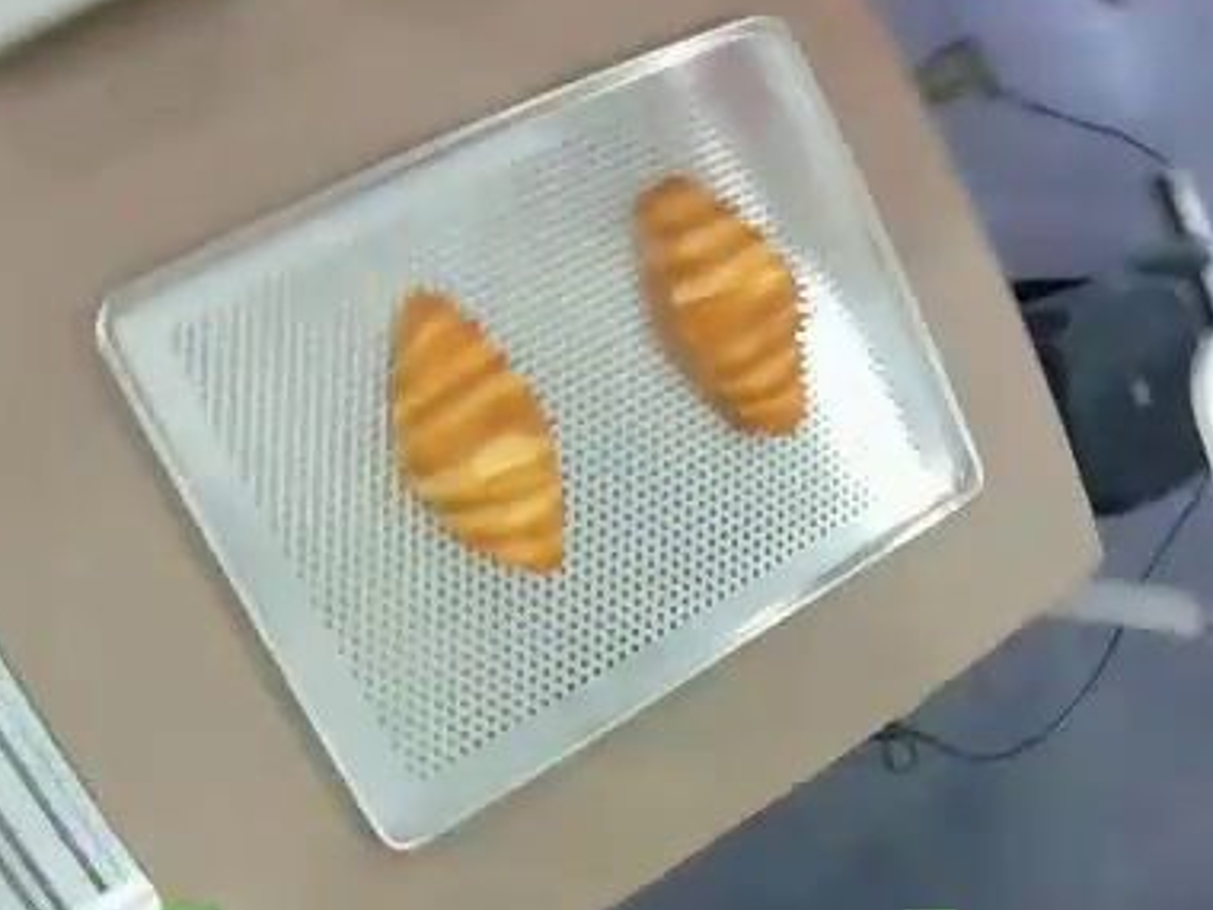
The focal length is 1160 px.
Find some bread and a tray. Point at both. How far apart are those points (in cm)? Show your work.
Bread: pixel (474, 442), depth: about 52.4 cm
Tray: pixel (445, 672), depth: about 57.9 cm
Difference in the image plane: about 10.9 cm
Depth difference = 57.9 - 52.4 = 5.5 cm
Distance = sqrt(difference in the image plane^2 + depth difference^2) = sqrt(10.9^2 + 5.5^2) = 12.2 cm
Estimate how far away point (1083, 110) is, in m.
1.760
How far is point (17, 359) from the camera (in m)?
0.499
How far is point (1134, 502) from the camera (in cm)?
130.5
